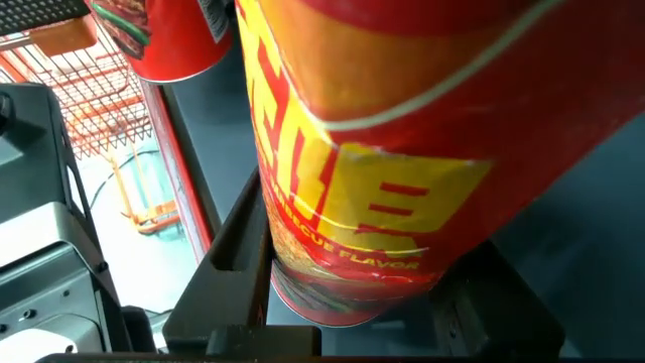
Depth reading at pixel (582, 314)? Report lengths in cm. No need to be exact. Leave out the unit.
17
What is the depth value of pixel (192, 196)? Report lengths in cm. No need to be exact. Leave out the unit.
21
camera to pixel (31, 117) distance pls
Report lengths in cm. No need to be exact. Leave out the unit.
40
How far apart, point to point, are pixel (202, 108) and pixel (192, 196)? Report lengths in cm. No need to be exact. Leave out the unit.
7
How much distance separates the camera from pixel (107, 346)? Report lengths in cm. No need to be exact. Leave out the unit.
29
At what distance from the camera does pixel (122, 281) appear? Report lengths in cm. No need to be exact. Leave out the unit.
106
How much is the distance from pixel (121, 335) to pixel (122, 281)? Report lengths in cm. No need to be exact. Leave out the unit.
89
